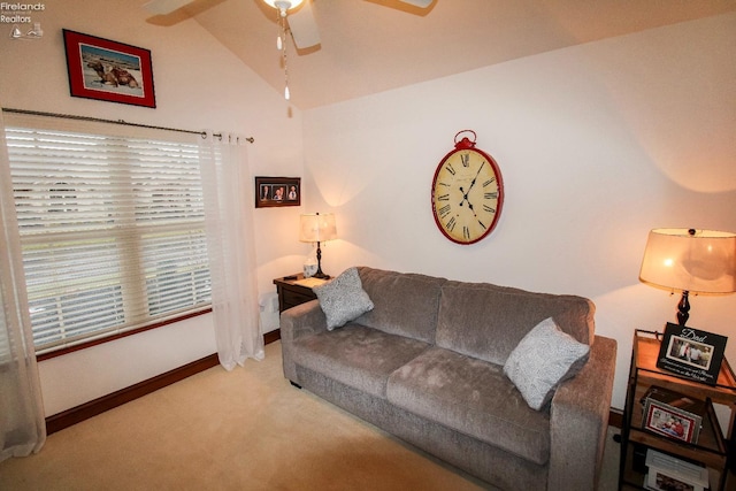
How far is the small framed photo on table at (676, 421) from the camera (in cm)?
163.5
